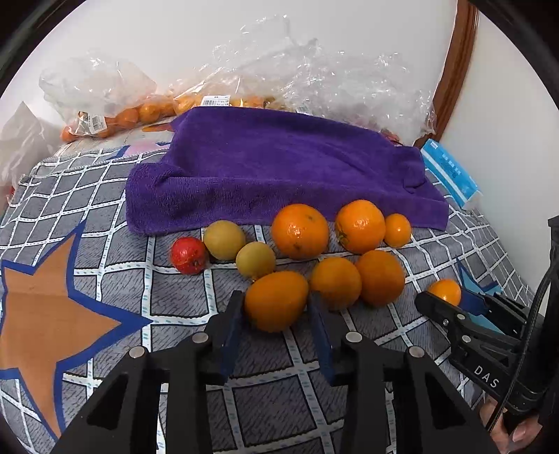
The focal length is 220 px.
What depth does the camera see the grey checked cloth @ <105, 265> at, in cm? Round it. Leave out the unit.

12

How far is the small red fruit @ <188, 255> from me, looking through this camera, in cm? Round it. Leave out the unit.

12

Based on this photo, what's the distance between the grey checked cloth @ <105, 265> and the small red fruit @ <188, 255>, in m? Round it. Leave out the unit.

0.07

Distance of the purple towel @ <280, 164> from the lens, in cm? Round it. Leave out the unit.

24

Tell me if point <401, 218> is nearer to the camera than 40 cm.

yes

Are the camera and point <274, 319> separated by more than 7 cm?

yes

